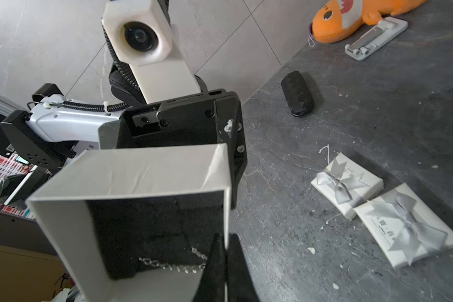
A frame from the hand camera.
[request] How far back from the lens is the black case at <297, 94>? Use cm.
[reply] 34.7 cm
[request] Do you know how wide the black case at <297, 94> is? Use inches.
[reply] 1.7 in
